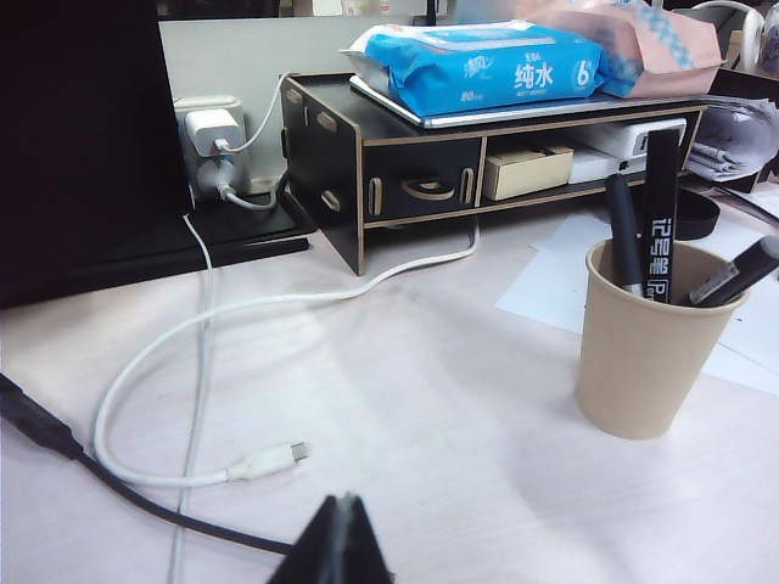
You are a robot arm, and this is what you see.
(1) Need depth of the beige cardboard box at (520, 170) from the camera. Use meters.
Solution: 0.470m
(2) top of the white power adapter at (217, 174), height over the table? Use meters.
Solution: 0.045m
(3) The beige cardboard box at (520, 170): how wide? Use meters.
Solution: 0.041m
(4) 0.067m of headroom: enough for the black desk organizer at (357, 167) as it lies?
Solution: no
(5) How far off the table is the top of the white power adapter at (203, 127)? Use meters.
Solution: 0.087m
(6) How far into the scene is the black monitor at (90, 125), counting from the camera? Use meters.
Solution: 0.329m
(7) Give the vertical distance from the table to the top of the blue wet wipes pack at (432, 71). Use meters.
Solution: 0.165m
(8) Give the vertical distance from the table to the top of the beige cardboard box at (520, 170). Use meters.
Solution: 0.075m
